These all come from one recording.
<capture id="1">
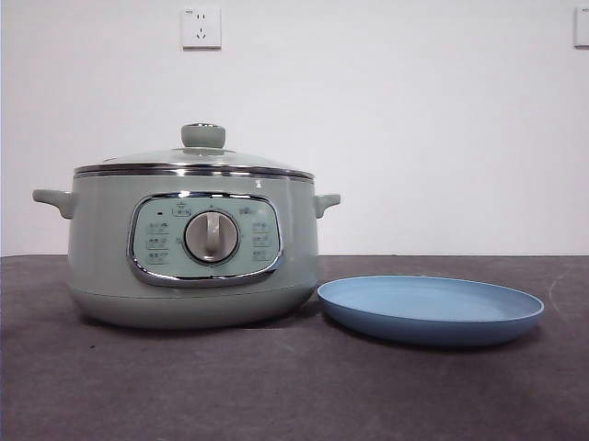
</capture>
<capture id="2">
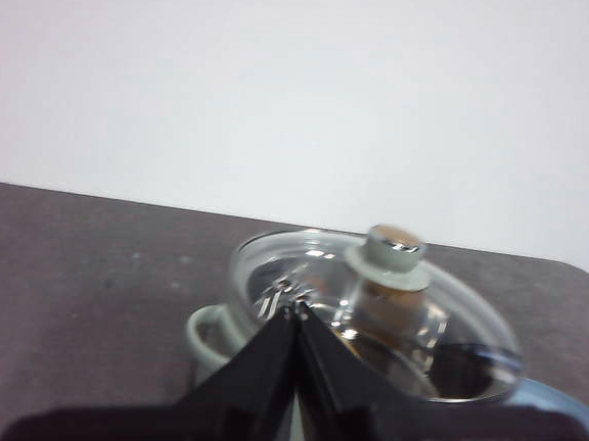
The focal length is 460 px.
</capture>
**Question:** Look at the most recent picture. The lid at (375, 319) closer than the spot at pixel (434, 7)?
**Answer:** yes

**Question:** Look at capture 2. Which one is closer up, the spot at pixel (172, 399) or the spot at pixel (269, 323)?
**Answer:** spot at pixel (269, 323)

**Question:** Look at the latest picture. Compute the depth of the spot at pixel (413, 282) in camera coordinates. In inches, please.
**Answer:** 13.7

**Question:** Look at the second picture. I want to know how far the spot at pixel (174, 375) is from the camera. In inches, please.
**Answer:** 17.0

